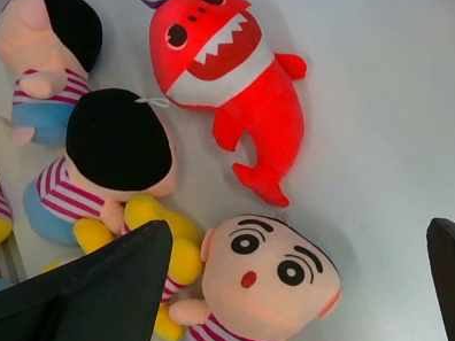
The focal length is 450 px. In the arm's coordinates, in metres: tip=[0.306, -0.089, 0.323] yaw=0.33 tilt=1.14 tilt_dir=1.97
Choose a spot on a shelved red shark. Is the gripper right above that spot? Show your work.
Shelved red shark: pixel (215, 64)
Spot straight below the gripper: (345, 274)
Offset right in the image ≈ -0.107 m
Offset up in the image ≈ 0.181 m
Image right, in the arm's axes = (cos(yaw), sin(yaw)) = (cos(0.33), sin(0.33)) = (0.946, 0.324)
Image up, in the arm's axes = (-sin(yaw), cos(yaw)) = (-0.324, 0.946)
Move = offset right × image right + offset up × image up = -0.107 × (0.946, 0.324) + 0.181 × (-0.324, 0.946) = (-0.160, 0.137) m
New position = tip + move = (0.306, -0.089) + (-0.160, 0.137) = (0.146, 0.048) m
Length of the move = √((-0.160)² + 0.137²) = 0.211 m
Lined up (within 0.02 m)? 0.211 ≥ 0.02, so no
